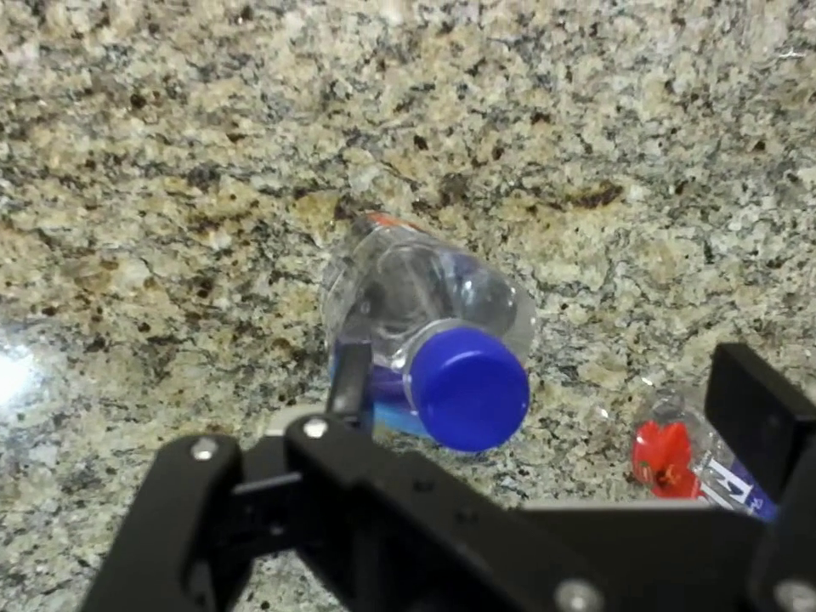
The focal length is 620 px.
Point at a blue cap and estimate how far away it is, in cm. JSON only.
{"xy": [469, 379], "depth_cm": 16.0}
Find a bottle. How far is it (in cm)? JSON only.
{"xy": [661, 453], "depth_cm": 33.9}
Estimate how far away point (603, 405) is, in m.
0.373
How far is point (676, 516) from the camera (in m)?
0.095
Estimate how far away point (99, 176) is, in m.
0.292
